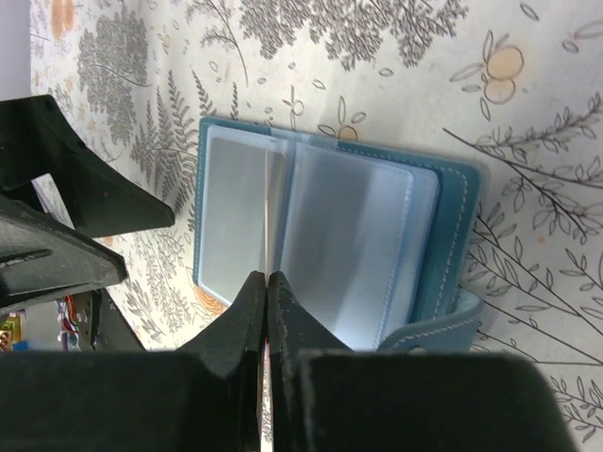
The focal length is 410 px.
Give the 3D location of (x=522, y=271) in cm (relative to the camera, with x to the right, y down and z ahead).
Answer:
(6.7, 1.4, 12.9)

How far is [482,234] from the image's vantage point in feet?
0.446

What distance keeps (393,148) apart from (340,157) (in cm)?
2.0

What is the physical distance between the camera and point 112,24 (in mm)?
315

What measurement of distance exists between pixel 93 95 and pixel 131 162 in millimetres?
97

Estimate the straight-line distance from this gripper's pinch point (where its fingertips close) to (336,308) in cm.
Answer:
3.7

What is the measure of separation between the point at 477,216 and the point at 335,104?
73mm

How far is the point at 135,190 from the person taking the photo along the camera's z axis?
0.837 feet

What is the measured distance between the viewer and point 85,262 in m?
0.193

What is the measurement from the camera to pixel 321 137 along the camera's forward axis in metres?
0.176

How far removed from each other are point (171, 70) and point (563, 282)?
24.1cm

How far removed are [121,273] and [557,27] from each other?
195 millimetres

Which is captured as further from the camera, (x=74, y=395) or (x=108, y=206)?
(x=108, y=206)

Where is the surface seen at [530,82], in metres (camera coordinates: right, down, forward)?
(0.066, -0.041, 0.122)

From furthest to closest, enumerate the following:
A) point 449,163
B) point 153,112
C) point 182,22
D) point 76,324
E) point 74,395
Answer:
1. point 76,324
2. point 153,112
3. point 182,22
4. point 449,163
5. point 74,395

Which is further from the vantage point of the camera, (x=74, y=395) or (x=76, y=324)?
(x=76, y=324)

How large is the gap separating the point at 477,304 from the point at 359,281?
4.6 centimetres

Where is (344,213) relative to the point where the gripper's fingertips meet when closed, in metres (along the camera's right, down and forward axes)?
(0.029, -0.025, 0.013)

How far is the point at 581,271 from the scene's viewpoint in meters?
0.118

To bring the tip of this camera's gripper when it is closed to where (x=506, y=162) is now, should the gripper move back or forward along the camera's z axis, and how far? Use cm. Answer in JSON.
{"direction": "back", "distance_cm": 2.0}

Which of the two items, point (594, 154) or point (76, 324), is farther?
point (76, 324)

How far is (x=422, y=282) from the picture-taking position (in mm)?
145

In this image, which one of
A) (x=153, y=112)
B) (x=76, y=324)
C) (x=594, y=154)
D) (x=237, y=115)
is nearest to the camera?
(x=594, y=154)

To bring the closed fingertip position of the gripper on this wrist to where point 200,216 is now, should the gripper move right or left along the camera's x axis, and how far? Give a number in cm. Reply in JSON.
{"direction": "left", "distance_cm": 4.7}

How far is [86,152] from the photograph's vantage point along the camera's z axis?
0.844 feet

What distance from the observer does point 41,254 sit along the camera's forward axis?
0.627 ft

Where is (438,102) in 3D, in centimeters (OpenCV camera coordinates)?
(4.6, -4.2, 14.1)
